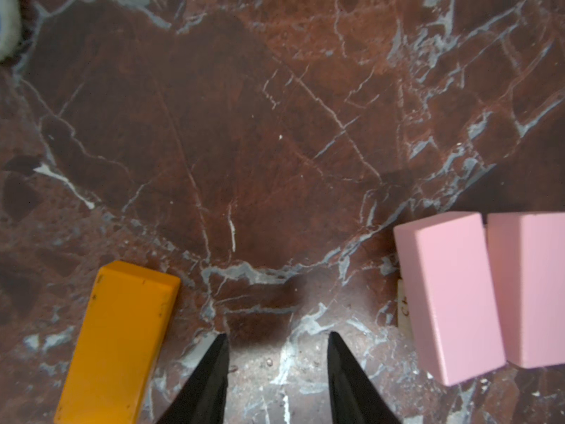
1. How far away from the viewer does the orange block @ <116, 345> sit? Tell me briefly.
Close to 90 mm.
2. Checking: how far is the orange block @ <116, 345> from pixel <413, 264>? Tell me briefly.
Looks like 122 mm.
3. Along the viewing direction, how far away is pixel <277, 231>? Tell me briefly.
113 mm.
4. Which one's further back, pixel <469, 174> or pixel <87, 216>? Answer in a sentence.
It's pixel <469, 174>.
5. Estimate how far from the lens pixel <508, 257> is. Tell me briefly.
108 mm.
6. Which is nearer in depth, pixel <413, 264> or pixel <405, 125>? Tell me briefly.
Pixel <413, 264>, it seems.
7. What's the distance to pixel <10, 148> from the camera position? Tell me briefly.
Roughly 94 mm from the viewpoint.
